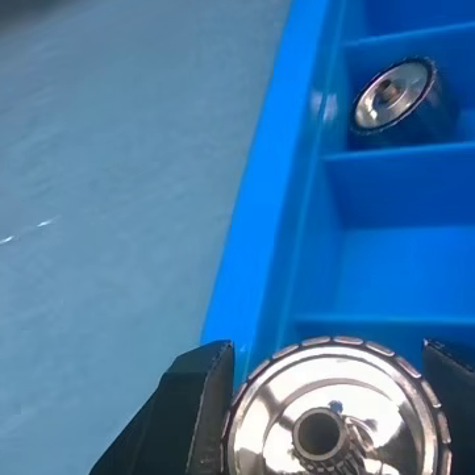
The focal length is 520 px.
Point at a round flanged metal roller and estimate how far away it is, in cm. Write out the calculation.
Pixel: (336, 457)
Opposite edges: (223, 455), (450, 455)
Size in the image = 450 - 223 = 227 px
Real size ~ 3.8 cm
Distance = focal length * real size / size in the image = 520 * 3.8 / 227 = 8.7 cm
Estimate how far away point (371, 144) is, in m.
0.177
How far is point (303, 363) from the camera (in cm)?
9.4
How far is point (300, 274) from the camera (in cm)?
14.4
